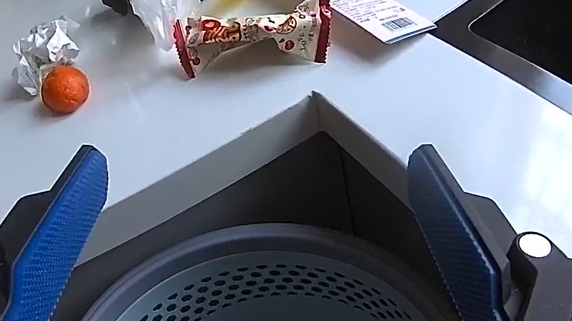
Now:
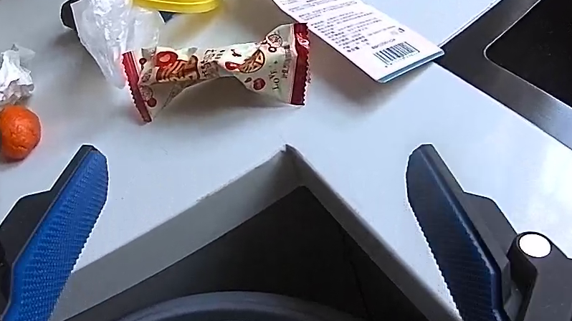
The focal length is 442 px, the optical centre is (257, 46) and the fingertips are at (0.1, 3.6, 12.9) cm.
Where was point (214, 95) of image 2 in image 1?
[250, 55]
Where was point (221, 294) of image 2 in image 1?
[252, 226]
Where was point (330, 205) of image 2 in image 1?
[349, 143]
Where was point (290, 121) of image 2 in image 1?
[315, 74]
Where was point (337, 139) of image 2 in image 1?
[354, 86]
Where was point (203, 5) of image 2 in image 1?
out of view
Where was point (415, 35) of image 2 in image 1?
[412, 13]
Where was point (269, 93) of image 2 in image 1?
[297, 53]
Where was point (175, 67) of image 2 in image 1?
[219, 31]
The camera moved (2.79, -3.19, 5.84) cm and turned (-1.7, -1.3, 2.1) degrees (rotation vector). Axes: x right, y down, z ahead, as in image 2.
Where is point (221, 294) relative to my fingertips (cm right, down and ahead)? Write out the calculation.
In image 1: (252, 226)
Lens distortion: too large to triangulate
Depth ≈ 23.2 cm
Right of the camera ≈ -2.1 cm
Down from the camera ≈ 14.8 cm
From the fingertips = (right, down, depth) - fingertips = (-2.1, 14.8, 23.2) - (0.1, 3.6, 12.9) = (-2.2, 11.2, 10.3) cm
Between the fingers? no
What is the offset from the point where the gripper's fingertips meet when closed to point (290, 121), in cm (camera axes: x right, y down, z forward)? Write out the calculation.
In image 1: (315, 74)
Lens distortion: small
Without the rotation = (315, 74) rotated by (1.7, 1.3, -2.1) degrees = (326, 59)
Parallax in y = 59 - 121 = -62 px
Pixels from centre = 59 - 46 = 13 px
Depth = (focal length · move down - pixels from centre · move ahead) / parallax = (442 · (-3.19) - 13 · 5.84) / (-62) = (-1409.98 - 75.92) / (-62) = -1485.9 / (-62) = 24.0 cm
Right of the camera = (x - centre x) · depth / focal length = (290 - 257) · 24.0 / 442 = 1.8 cm
Down from the camera = (y - centre y) · depth / focal length = (121 - 46) · 24.0 / 442 = 4.1 cm
From the fingertips = (right, down, depth) - fingertips = (1.8, 4.1, 24.0) - (0.1, 3.6, 12.9) = (1.7, 0.5, 11.1) cm
Between the fingers? no
